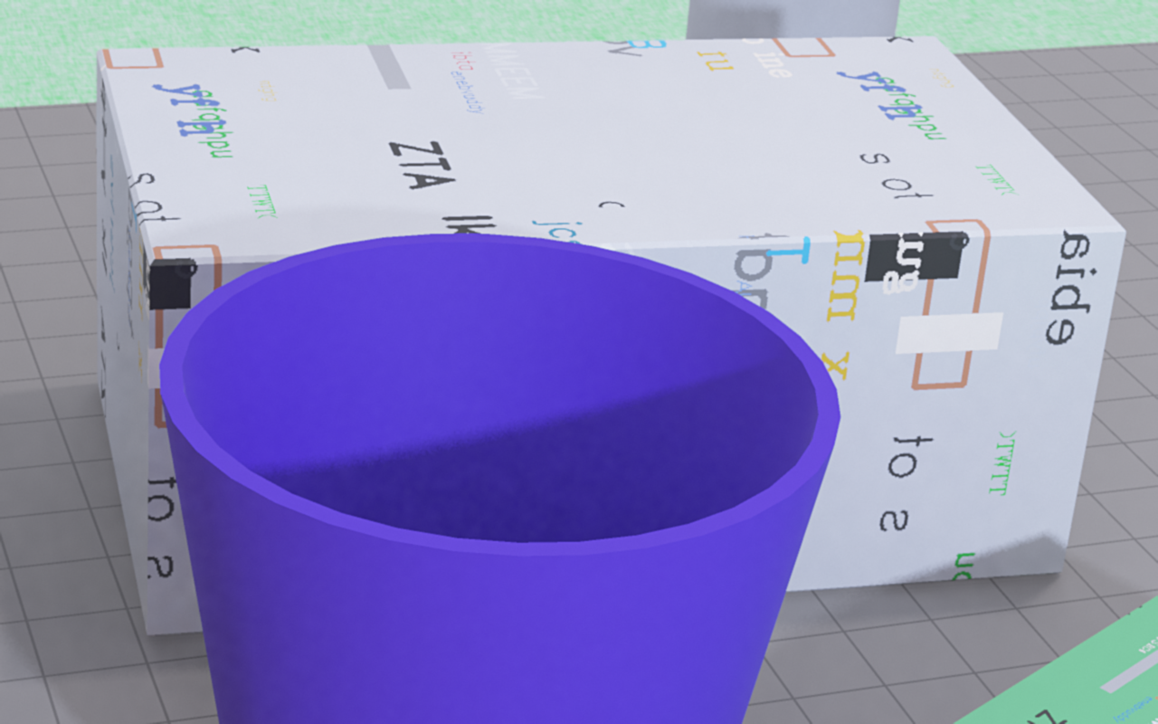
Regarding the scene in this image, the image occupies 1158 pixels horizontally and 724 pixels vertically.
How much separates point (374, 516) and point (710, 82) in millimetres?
135

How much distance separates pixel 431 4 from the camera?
10.450ft

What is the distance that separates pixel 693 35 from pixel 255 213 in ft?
0.77

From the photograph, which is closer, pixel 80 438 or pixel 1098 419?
pixel 80 438

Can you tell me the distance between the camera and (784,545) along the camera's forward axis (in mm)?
350

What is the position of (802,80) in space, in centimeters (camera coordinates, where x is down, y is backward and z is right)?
(-5.3, -51.1, 4.2)

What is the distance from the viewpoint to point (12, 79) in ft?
9.46

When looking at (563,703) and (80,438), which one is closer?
(563,703)

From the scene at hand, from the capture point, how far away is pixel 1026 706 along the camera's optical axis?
396mm

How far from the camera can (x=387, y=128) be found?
0.47 meters

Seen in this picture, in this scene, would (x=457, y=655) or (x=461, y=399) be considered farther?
(x=461, y=399)

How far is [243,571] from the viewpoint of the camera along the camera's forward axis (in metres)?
0.34

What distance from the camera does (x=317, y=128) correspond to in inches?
18.59

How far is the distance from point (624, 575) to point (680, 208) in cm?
13.6

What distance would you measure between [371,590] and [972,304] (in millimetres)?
165

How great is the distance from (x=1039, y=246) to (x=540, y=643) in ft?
0.53

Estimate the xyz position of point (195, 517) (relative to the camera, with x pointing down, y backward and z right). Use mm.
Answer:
(20, -350, -49)

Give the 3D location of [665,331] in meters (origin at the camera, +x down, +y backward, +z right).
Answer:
(-0.004, -0.398, 0.013)

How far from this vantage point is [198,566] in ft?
1.17

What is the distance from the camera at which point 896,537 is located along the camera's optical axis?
0.48m

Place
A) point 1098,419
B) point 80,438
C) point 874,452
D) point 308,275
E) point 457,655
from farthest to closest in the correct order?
1. point 1098,419
2. point 80,438
3. point 874,452
4. point 308,275
5. point 457,655

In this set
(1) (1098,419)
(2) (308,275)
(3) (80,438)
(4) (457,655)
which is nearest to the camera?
(4) (457,655)

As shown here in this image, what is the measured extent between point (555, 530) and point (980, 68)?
344mm
